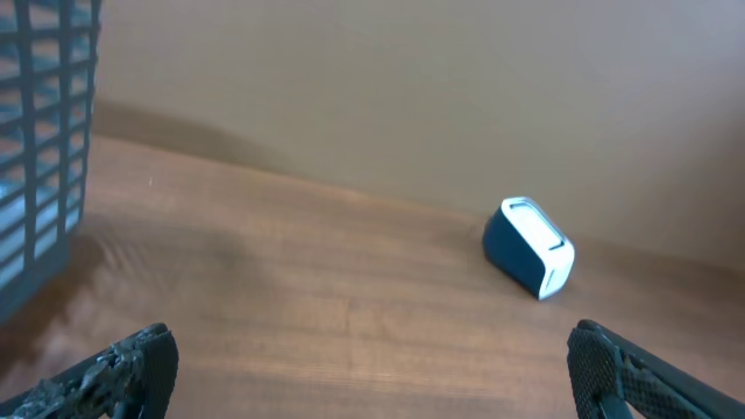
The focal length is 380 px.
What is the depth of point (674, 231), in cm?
77.0
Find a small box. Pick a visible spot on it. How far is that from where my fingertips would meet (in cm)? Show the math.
Where the fingertips would meet: at (369, 343), depth ~ 9.5 cm
Small box: at (530, 247), depth ~ 49.0 cm
Ahead = object depth - fingertip depth = 49.0 - 9.5 = 39.5 cm
Right of the fingertips ~ 20.6 cm
Down from the fingertips ~ 1.5 cm
Distance = sqrt(ahead**2 + right**2 + down**2) = sqrt(39.5**2 + 20.6**2 + 1.5**2) = 44.6 cm
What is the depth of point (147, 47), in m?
0.515
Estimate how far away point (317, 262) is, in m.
0.438
